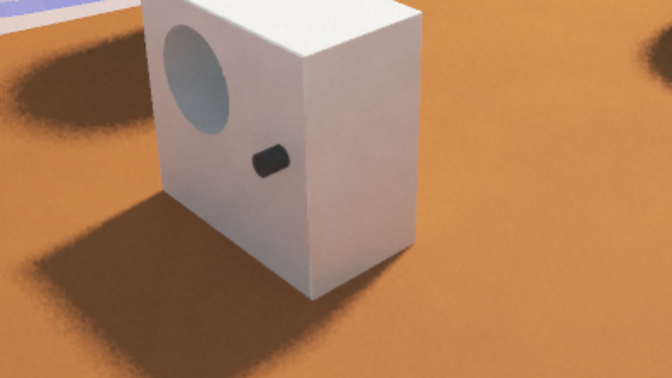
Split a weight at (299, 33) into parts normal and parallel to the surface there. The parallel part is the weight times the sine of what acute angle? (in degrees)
0

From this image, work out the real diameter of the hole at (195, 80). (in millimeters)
30

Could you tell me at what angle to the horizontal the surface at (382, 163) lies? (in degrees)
90

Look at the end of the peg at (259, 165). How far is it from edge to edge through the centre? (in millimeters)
6

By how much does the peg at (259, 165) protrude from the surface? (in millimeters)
7

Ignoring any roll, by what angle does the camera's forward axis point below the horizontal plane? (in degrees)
33

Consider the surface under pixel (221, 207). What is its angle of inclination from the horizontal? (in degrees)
90

